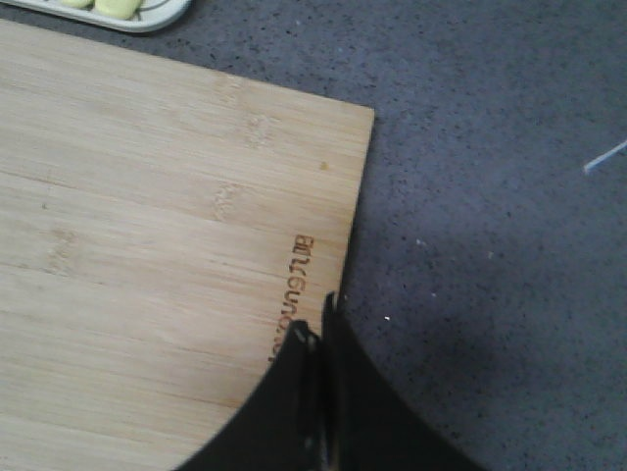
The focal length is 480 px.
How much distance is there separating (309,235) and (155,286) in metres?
0.083

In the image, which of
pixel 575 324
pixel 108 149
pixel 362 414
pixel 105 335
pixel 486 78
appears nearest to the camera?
pixel 362 414

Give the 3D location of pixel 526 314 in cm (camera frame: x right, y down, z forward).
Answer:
(12.5, 5.2, 28.2)

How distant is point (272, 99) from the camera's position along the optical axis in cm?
27.6

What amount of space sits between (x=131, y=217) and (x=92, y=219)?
1.9 centimetres

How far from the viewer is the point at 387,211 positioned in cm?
28.8

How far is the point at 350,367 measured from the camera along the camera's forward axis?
0.089 metres

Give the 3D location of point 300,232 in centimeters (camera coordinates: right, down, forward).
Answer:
(-0.5, 0.4, 26.1)

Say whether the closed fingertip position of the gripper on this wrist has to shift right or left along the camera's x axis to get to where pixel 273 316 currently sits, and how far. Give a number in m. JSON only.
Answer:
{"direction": "left", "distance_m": 0.022}

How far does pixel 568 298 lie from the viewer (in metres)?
0.287

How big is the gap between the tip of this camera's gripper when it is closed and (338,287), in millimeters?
140

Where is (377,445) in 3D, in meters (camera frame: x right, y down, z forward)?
(0.009, 0.030, 0.066)

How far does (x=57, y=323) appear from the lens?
23.6cm

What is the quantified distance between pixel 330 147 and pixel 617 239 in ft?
0.617

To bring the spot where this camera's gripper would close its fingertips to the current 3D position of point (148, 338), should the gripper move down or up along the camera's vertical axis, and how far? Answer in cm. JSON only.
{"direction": "down", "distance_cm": 2.4}

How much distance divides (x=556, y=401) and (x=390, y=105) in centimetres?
19.7

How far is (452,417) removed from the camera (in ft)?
0.861

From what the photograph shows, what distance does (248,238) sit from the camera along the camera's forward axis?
10.10 inches

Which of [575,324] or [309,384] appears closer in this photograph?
[309,384]

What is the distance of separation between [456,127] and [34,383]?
10.69 inches

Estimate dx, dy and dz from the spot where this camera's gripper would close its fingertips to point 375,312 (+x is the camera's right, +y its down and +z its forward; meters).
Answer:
(0.034, 0.018, 0.155)

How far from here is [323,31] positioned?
31.1 centimetres

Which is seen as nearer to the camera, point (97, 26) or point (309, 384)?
point (309, 384)

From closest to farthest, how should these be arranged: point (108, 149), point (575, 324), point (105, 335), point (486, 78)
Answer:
point (105, 335), point (108, 149), point (575, 324), point (486, 78)

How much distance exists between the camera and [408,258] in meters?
0.282

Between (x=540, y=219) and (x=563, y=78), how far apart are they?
0.102m

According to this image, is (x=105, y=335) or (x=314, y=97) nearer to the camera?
(x=105, y=335)
